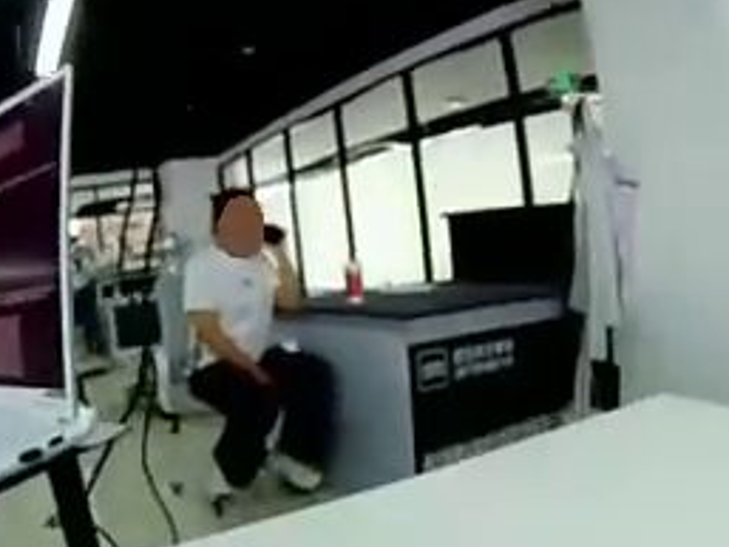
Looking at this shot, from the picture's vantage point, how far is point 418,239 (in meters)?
4.374

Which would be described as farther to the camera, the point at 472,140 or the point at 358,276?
the point at 472,140

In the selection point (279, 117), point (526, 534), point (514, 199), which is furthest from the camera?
point (279, 117)

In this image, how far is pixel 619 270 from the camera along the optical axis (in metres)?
2.197

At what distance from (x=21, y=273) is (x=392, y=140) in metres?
4.305

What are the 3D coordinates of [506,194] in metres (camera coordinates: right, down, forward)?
(0.887, -0.517, 3.662)

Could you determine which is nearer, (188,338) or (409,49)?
(188,338)

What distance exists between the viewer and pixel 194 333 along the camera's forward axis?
88.03 inches

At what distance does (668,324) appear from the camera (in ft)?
7.096

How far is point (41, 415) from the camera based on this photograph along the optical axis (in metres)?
0.345

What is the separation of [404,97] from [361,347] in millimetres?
2756

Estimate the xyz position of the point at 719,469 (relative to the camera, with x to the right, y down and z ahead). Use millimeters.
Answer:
(384, 178, 529)

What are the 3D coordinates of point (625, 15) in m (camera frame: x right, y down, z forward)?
(1.123, -1.140, 2.211)

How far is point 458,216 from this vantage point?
376.1cm

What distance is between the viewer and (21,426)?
330mm

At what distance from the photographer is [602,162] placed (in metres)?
2.212

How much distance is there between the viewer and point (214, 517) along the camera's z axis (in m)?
2.074

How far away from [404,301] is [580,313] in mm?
711

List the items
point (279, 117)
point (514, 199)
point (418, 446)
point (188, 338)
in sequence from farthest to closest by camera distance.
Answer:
point (279, 117) → point (514, 199) → point (188, 338) → point (418, 446)

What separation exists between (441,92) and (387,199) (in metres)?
0.983

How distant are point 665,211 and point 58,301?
2308 mm

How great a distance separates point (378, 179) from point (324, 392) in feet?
8.762

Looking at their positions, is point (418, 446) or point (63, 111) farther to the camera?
point (418, 446)
